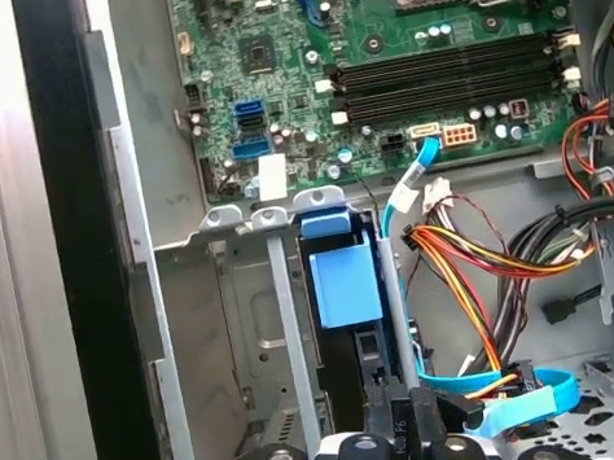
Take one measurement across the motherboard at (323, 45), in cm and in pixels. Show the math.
Real size ≈ 23.6 cm
Endpoints: (177, 48), (575, 41)
Apparent size = sqrt((575 - 177)^2 + (48 - 41)^2) = 398 px
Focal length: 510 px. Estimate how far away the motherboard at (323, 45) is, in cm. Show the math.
Depth = focal length * real size / apparent size = 510 * 23.6 / 398 = 30.2 cm
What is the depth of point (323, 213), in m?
0.175
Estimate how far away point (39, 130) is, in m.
0.156
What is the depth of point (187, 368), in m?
0.234
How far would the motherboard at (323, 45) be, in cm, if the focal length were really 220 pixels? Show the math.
Depth = focal length * real size / apparent size = 220 * 23.6 / 398 = 13.0 cm
